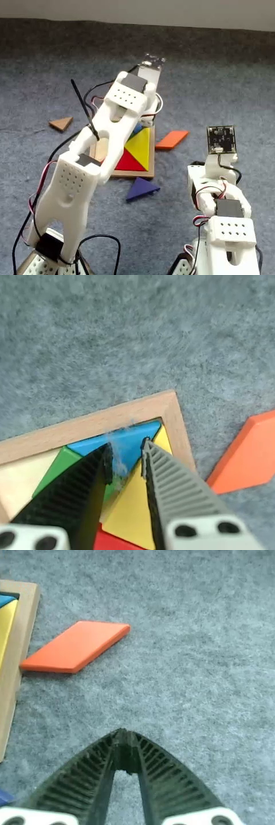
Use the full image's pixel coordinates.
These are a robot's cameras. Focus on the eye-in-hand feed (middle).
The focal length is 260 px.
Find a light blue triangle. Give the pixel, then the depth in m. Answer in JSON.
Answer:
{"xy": [126, 441], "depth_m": 0.129}

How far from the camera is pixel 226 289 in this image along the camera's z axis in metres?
0.121

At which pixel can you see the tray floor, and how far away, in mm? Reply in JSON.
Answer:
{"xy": [11, 481], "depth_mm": 141}

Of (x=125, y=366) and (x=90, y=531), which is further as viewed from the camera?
(x=125, y=366)

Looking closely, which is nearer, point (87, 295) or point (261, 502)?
point (87, 295)

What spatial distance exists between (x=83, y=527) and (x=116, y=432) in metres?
0.053

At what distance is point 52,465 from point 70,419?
2.5 cm

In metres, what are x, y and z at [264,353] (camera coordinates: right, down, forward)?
(0.062, -0.029, 0.130)

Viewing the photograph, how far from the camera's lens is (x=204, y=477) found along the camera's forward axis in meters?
0.148

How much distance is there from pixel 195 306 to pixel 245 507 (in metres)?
0.115

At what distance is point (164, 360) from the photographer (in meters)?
0.129

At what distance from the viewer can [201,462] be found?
0.145 m

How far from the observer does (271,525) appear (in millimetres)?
158

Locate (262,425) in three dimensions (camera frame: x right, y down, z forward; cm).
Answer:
(6.1, 0.6, 13.0)

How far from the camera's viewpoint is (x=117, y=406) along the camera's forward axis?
0.423 ft

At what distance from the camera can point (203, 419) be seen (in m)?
0.138

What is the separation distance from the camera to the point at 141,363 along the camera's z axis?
129mm

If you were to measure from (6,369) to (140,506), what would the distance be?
99 mm
